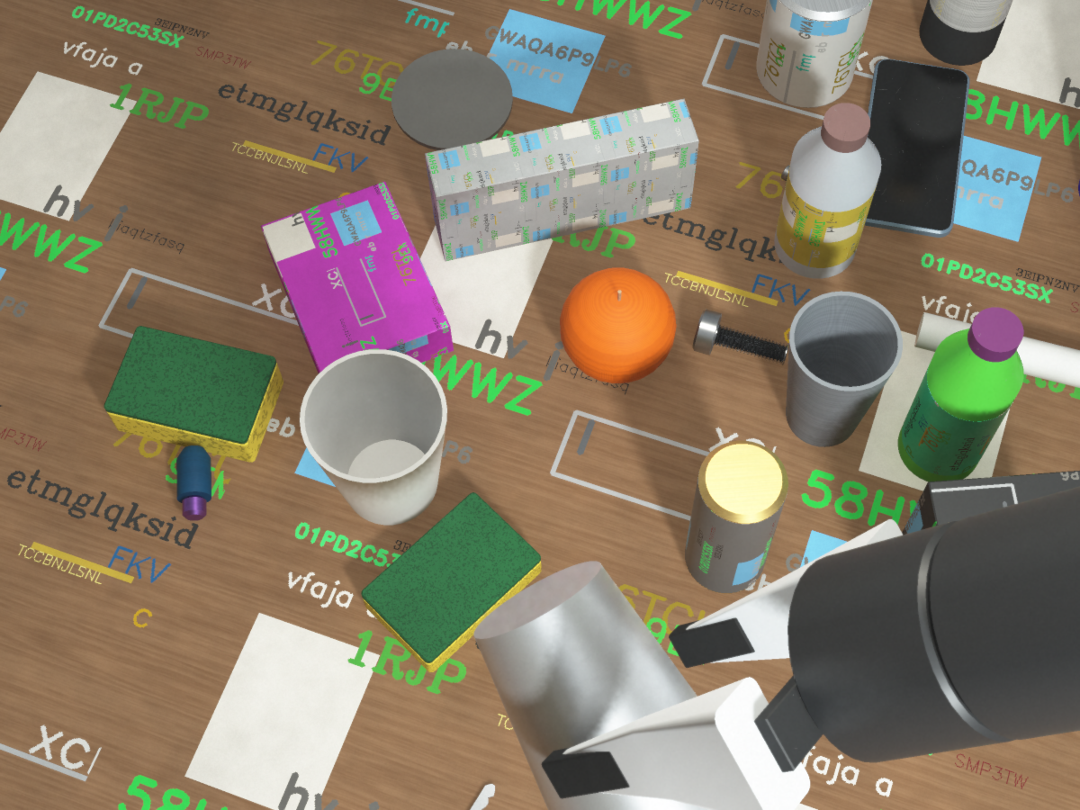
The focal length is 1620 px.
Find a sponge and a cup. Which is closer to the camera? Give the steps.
Sponge: at (194, 393), depth ≈ 108.7 cm
Cup: at (577, 672), depth ≈ 63.4 cm
Comparison: 63.4 < 108.7
Answer: cup
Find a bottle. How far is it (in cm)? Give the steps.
Position in the image: (828, 194)
Opposite edges: (788, 178), (871, 202)
Span in the image = √((871 - 788)² + (202 - 178)²) = 86 px
Physical span ≈ 5.8 cm
Depth = focal length × physical span / span in the image = 1620 × 5.8 / 86 = 109.3 cm
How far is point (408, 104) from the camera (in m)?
1.227
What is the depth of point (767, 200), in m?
1.189
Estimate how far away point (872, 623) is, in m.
0.530
